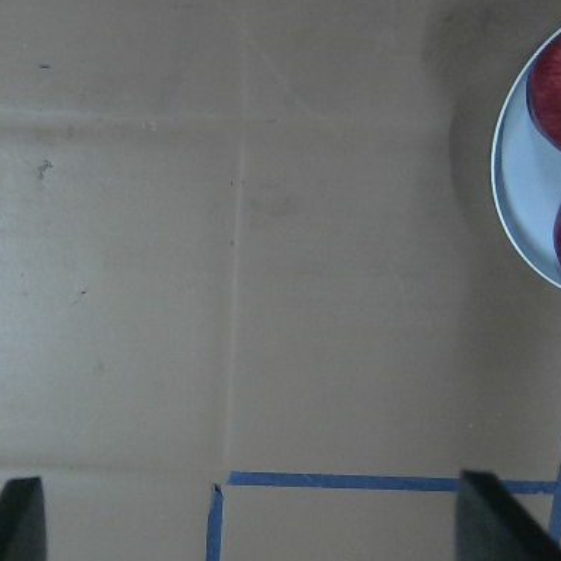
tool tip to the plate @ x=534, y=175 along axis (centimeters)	25.9
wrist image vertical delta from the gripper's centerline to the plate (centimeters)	up: 7.3
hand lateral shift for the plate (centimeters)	right: 19.2
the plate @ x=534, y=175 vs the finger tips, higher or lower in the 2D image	higher
